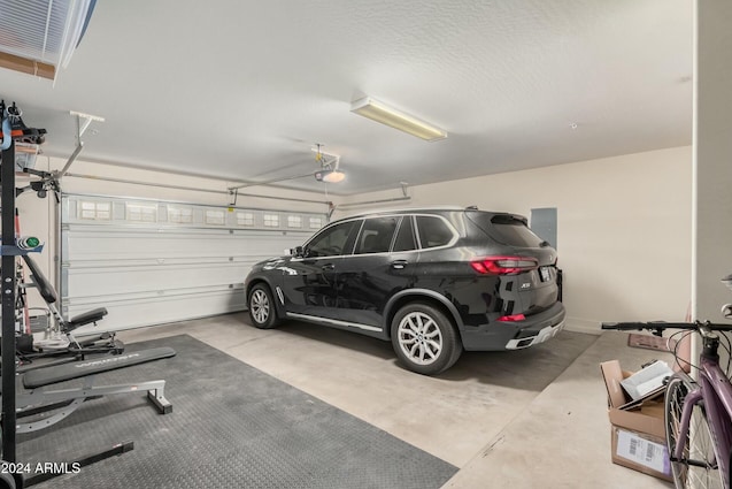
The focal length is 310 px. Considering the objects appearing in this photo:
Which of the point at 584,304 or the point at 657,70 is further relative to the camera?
the point at 584,304

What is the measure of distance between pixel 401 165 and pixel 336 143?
4.95ft

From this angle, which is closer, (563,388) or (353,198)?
(563,388)

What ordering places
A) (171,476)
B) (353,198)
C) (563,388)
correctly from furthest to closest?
(353,198), (563,388), (171,476)

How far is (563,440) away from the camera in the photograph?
78.0 inches

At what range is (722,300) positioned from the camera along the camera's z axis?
1369 millimetres

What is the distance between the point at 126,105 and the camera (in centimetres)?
286

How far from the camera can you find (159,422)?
7.58 ft

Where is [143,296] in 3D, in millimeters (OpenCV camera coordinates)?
(-3772, 873, 5237)

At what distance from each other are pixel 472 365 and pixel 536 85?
2.77 m

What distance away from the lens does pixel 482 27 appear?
1798 mm

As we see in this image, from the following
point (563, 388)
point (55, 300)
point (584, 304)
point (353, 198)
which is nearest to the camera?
point (563, 388)

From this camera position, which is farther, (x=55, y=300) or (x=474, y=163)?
(x=474, y=163)

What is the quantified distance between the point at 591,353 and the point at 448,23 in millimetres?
3779

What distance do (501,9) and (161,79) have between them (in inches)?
96.2

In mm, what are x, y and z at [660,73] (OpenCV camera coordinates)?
(2160, -1258, 2268)

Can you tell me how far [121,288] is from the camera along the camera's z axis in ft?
16.5

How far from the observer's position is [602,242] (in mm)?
4623

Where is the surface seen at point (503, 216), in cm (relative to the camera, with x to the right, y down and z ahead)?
(141, -28, 317)

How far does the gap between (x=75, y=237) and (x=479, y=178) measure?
22.3 feet

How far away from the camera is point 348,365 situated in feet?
11.3

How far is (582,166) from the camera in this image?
15.7 feet

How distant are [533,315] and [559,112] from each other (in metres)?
1.96
